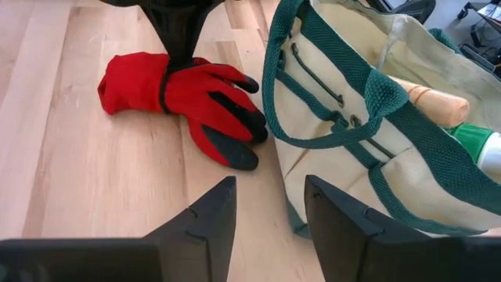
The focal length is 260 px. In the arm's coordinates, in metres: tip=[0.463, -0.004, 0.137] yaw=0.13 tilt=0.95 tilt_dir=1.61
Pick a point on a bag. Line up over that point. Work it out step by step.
Bag: at (344, 86)
Going straight down, the gripper lands at: (239, 251)
Gap right in the picture: about 0.056 m
Gap up in the picture: about 0.080 m
Picture right, in the arm's axes = (cos(yaw), sin(yaw)) = (cos(0.13), sin(0.13)) = (0.992, 0.130)
Picture up, in the arm's axes = (-sin(yaw), cos(yaw)) = (-0.130, 0.992)
Move = gap right * picture right + gap up * picture up = 0.056 * (0.992, 0.130) + 0.080 * (-0.130, 0.992) = (0.045, 0.087) m
New position = tip + move = (0.463, -0.004) + (0.045, 0.087) = (0.508, 0.083) m
Distance to move = sqrt(0.045^2 + 0.087^2) = 0.098 m
Already lined up (within 0.02 m)? 0.098 >= 0.02, so no
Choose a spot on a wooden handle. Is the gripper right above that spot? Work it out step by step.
Wooden handle: at (430, 99)
Going straight down, the gripper lands at: (239, 251)
Gap right in the picture: about 0.088 m
Gap up in the picture: about 0.052 m
Picture right, in the arm's axes = (cos(yaw), sin(yaw)) = (cos(0.13), sin(0.13)) = (0.992, 0.130)
Picture up, in the arm's axes = (-sin(yaw), cos(yaw)) = (-0.130, 0.992)
Move = gap right * picture right + gap up * picture up = 0.088 * (0.992, 0.130) + 0.052 * (-0.130, 0.992) = (0.081, 0.063) m
New position = tip + move = (0.463, -0.004) + (0.081, 0.063) = (0.544, 0.059) m
Distance to move = sqrt(0.081^2 + 0.063^2) = 0.103 m
Lined up (within 0.02 m)? 0.103 >= 0.02, so no
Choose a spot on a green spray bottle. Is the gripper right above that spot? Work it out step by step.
Green spray bottle: at (478, 146)
Going straight down, the gripper lands at: (239, 251)
Gap right in the picture: about 0.128 m
Gap up in the picture: about 0.036 m
Picture right, in the arm's axes = (cos(yaw), sin(yaw)) = (cos(0.13), sin(0.13)) = (0.992, 0.130)
Picture up, in the arm's axes = (-sin(yaw), cos(yaw)) = (-0.130, 0.992)
Move = gap right * picture right + gap up * picture up = 0.128 * (0.992, 0.130) + 0.036 * (-0.130, 0.992) = (0.122, 0.052) m
New position = tip + move = (0.463, -0.004) + (0.122, 0.052) = (0.585, 0.048) m
Distance to move = sqrt(0.122^2 + 0.052^2) = 0.133 m
Lined up (within 0.02 m)? 0.133 >= 0.02, so no
